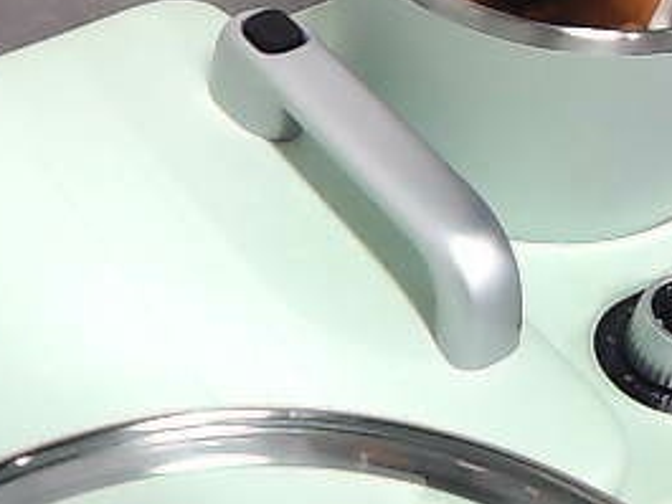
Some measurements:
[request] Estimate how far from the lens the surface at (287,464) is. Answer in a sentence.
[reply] I'd say 18.4 cm.
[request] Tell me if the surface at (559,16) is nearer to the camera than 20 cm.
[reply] no
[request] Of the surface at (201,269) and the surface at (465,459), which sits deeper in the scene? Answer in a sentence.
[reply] The surface at (201,269), it's more distant.
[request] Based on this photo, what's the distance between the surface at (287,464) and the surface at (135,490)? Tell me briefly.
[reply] Just about 2.5 cm.
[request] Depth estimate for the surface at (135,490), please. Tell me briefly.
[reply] 17.9 cm or so.
